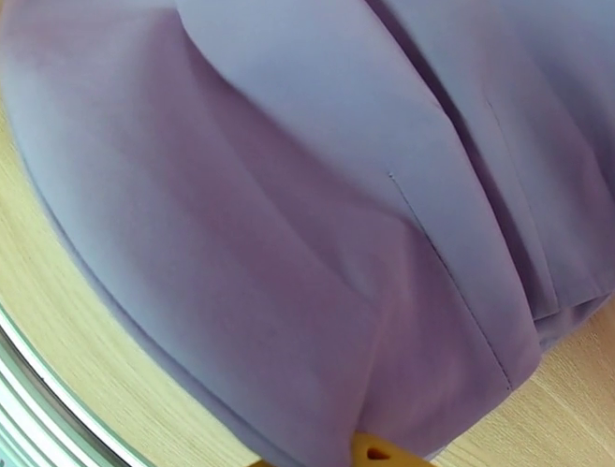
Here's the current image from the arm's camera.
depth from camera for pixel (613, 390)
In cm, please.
18.2cm
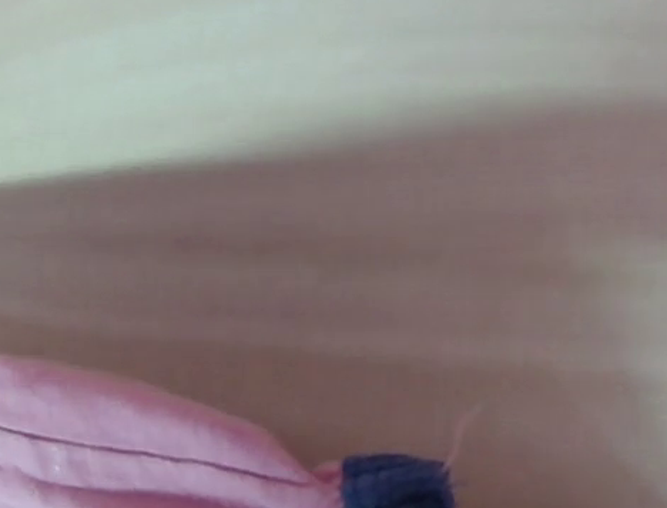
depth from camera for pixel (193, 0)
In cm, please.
20.3cm
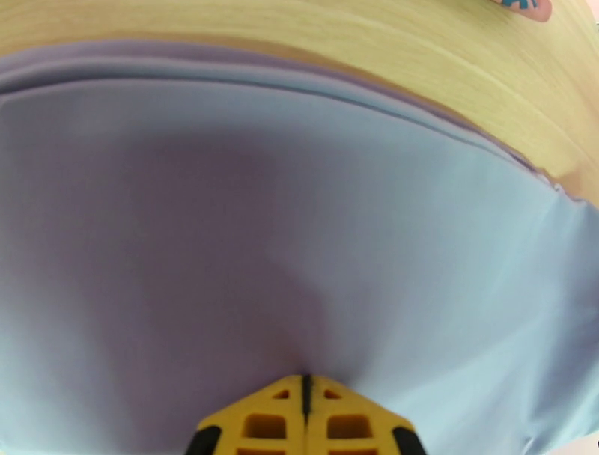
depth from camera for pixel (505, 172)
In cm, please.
10.8cm
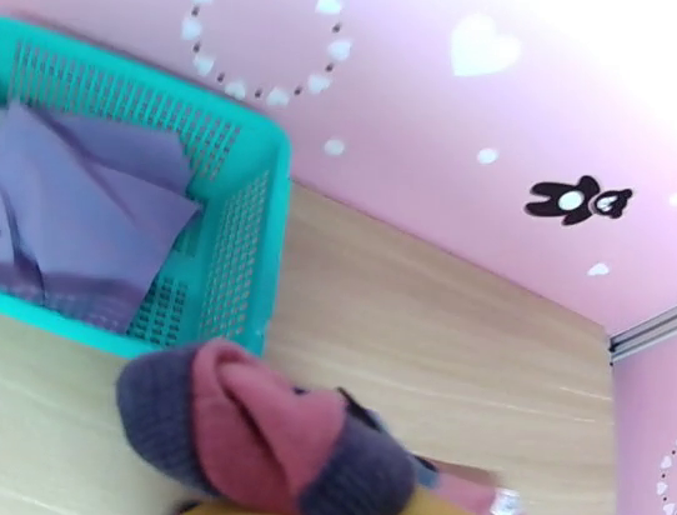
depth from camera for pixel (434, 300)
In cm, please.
66.7cm
